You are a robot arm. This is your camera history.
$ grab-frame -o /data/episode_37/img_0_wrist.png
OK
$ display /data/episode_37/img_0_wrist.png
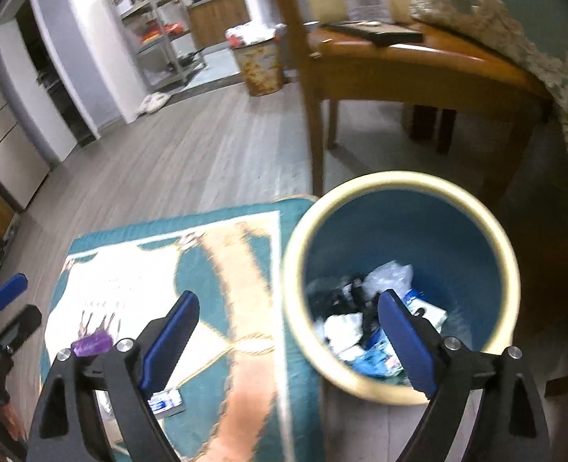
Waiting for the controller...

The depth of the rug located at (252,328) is 9.5 inches.
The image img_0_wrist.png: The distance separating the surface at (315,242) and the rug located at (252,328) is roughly 4.5 inches.
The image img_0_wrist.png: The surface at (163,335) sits 3.0 inches from the camera.
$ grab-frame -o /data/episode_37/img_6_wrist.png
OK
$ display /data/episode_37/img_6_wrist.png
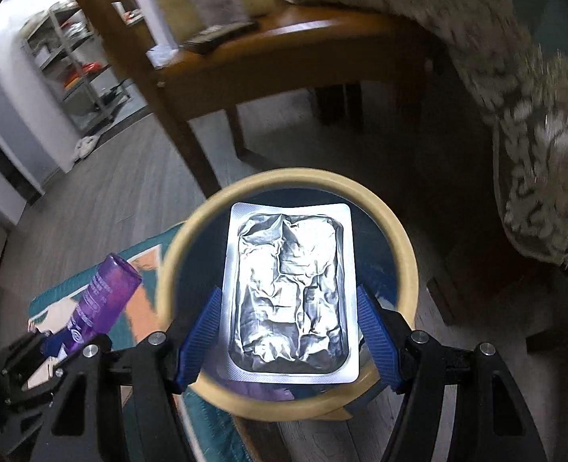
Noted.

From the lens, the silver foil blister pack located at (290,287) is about 4.6 inches away.
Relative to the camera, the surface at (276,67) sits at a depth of 9.3 inches.
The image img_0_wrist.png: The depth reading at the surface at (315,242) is 10.6 inches.
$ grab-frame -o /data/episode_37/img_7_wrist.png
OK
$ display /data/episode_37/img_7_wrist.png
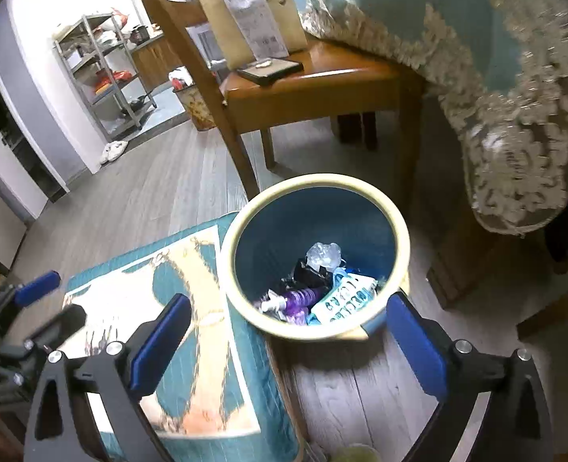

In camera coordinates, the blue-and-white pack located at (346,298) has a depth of 16.3 inches.
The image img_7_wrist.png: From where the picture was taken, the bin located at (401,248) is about 11.1 inches away.
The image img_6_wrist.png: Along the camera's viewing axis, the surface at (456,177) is 21.0 inches out.
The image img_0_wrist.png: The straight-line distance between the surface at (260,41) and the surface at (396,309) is 47.5 inches.
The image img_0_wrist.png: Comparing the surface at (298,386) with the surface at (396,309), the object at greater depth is the surface at (298,386).
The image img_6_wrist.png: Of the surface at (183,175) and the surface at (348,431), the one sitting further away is the surface at (183,175).
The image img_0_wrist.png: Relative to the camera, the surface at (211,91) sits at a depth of 53.2 inches.
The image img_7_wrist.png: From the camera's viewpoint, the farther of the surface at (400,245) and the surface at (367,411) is the surface at (367,411).
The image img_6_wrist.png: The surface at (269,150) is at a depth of 29.0 inches.
